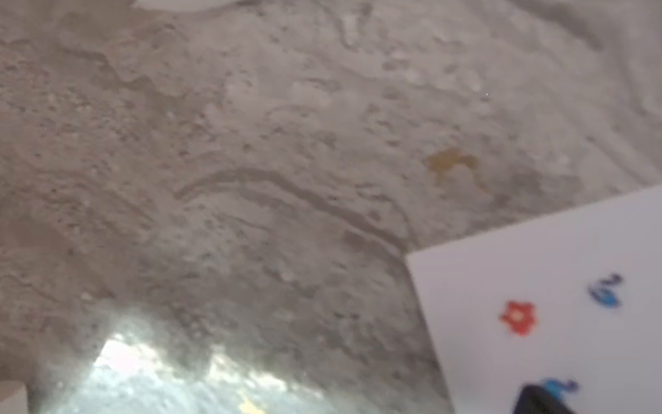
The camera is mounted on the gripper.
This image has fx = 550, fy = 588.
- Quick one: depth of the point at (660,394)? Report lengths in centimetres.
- 11.9 centimetres
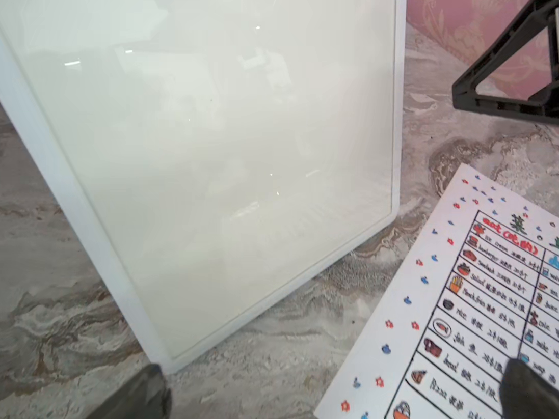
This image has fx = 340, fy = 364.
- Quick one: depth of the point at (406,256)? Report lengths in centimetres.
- 30.6 centimetres
